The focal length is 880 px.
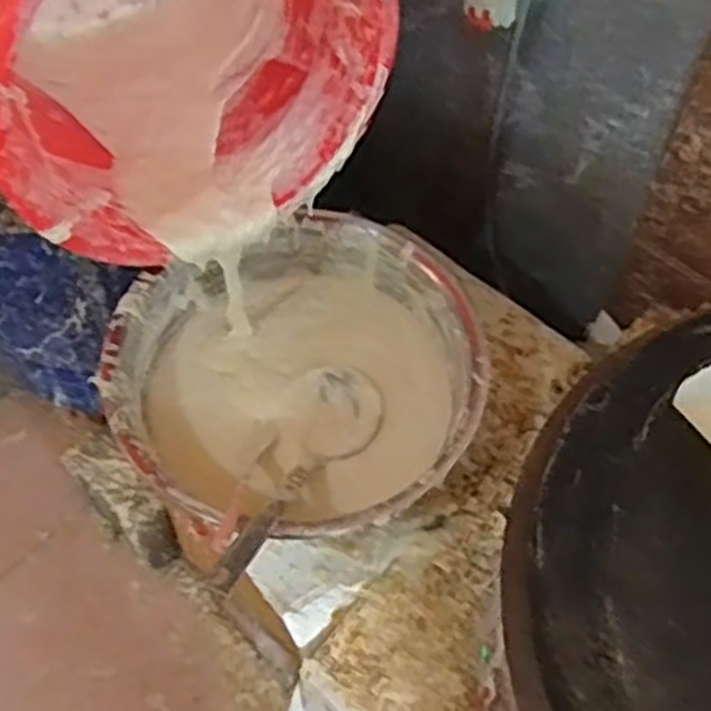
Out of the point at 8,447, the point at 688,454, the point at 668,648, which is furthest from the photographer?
the point at 8,447

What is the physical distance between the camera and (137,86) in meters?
0.97

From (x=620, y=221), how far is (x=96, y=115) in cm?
63.7

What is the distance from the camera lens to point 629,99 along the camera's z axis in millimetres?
998

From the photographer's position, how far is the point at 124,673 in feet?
4.69

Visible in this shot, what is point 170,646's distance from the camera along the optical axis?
56.54 inches

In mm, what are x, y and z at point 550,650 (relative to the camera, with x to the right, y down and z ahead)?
(132, 199, 586)

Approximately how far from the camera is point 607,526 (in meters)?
0.63

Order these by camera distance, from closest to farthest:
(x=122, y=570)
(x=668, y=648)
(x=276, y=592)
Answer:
(x=668, y=648)
(x=276, y=592)
(x=122, y=570)

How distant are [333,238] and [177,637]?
76.5 cm

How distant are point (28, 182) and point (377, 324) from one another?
424 mm

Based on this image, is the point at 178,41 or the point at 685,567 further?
the point at 178,41

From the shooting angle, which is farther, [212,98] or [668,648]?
[212,98]

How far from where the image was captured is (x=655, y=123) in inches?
38.67

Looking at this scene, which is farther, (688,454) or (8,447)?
(8,447)

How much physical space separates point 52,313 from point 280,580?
495 millimetres

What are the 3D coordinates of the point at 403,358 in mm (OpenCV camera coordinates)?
(55, 5, 1012)

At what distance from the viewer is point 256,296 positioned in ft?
3.58

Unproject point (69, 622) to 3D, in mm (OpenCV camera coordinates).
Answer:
(-477, 450, 1473)

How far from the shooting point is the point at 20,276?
1113 mm

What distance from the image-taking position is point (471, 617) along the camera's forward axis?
0.88m

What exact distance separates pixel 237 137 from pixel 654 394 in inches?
20.19

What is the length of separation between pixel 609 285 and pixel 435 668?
57.3cm
